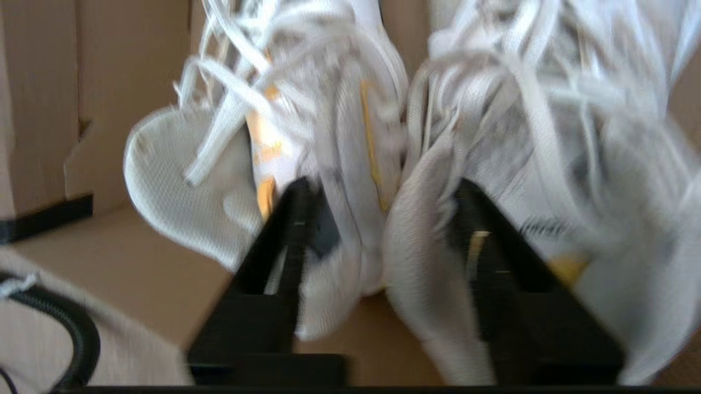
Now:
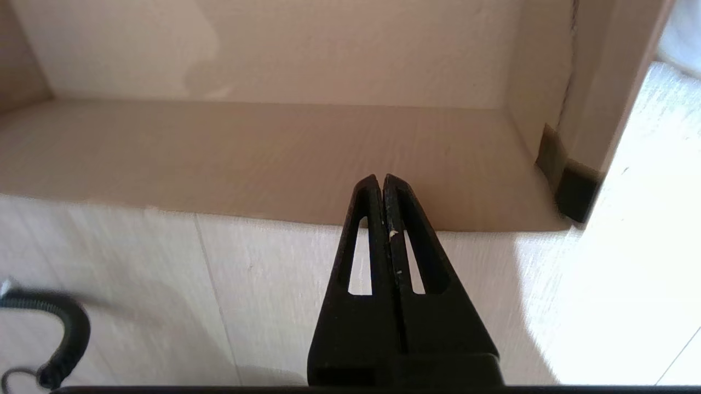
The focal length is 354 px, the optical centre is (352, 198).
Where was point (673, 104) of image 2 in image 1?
out of view
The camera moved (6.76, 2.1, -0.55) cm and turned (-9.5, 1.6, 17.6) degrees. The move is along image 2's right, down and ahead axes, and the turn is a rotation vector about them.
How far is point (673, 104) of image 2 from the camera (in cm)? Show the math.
Same point in image 1: out of view, so can't triangulate
Estimated depth ≈ 19.4 cm
